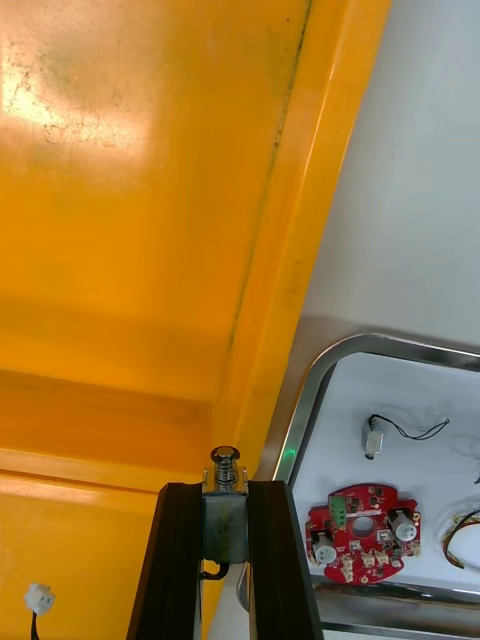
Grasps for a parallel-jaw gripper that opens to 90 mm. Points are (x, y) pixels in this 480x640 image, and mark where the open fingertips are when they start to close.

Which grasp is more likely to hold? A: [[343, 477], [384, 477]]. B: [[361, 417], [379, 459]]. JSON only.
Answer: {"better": "B", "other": "misses"}

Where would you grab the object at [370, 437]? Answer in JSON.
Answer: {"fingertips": [[348, 439], [391, 438]]}

